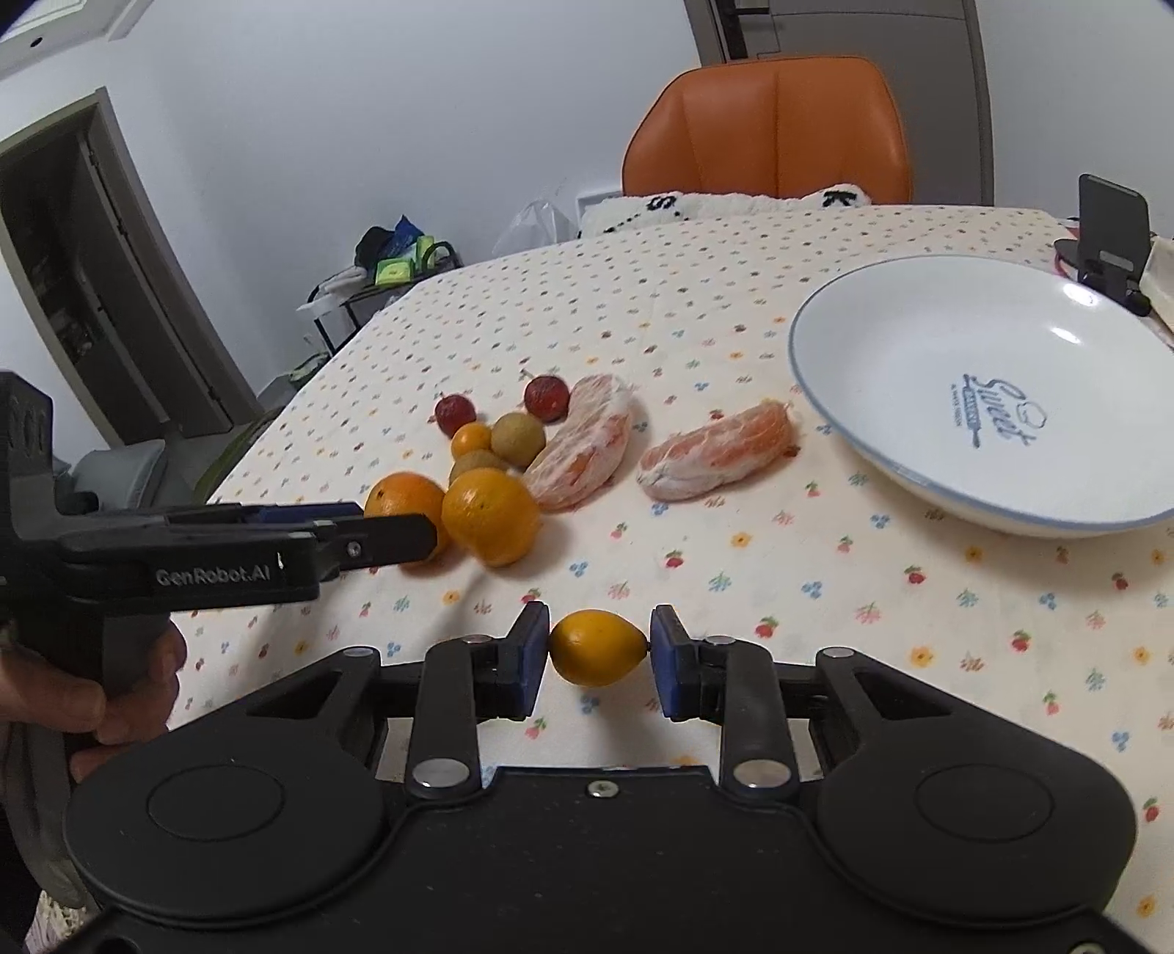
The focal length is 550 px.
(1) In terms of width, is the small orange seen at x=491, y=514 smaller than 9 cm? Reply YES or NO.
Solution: YES
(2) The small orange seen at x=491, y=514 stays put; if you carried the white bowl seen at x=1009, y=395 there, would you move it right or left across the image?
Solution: left
